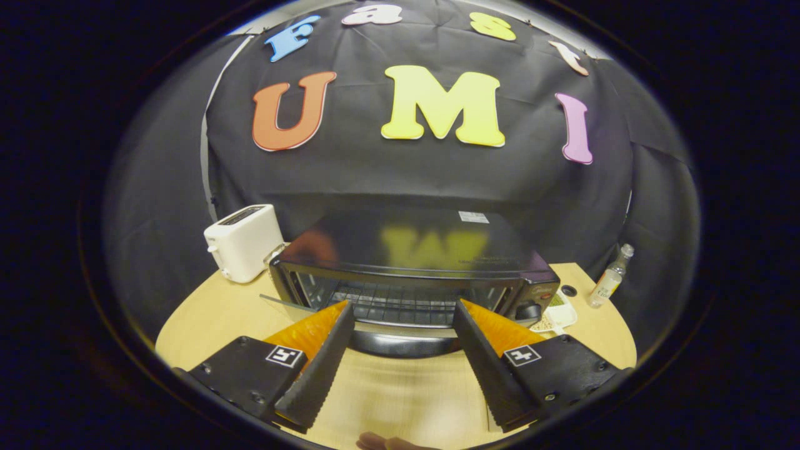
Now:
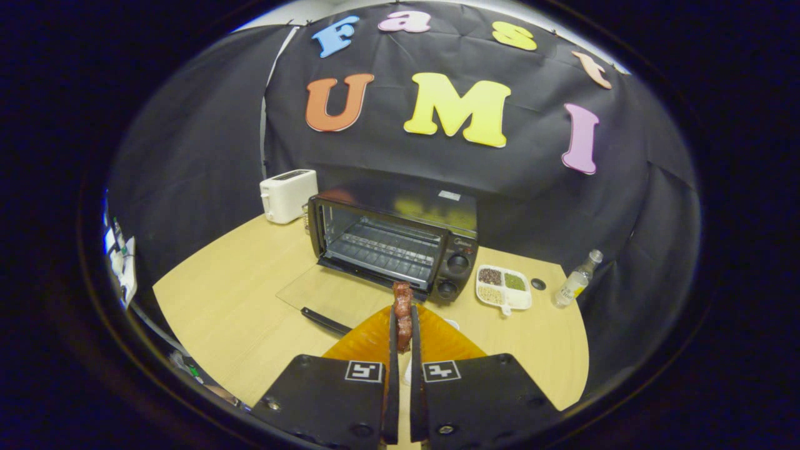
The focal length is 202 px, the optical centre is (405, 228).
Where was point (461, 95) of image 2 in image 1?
[447, 88]
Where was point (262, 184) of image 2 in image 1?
[207, 233]
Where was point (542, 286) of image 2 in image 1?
[573, 291]
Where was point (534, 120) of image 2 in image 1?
[529, 113]
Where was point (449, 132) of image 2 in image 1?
[438, 134]
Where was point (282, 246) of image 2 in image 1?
[257, 312]
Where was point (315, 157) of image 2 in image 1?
[271, 186]
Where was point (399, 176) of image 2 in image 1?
[382, 197]
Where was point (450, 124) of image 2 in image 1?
[439, 123]
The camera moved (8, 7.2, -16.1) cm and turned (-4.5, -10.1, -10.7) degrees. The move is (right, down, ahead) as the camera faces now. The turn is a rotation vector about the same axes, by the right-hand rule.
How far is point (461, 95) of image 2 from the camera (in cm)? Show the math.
Match in image 1: (447, 88)
Lens distortion: too large to triangulate
Depth ≈ 51.9 cm
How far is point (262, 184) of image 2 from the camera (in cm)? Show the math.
Match in image 1: (207, 233)
Lens distortion: too large to triangulate
Depth ≈ 54.8 cm
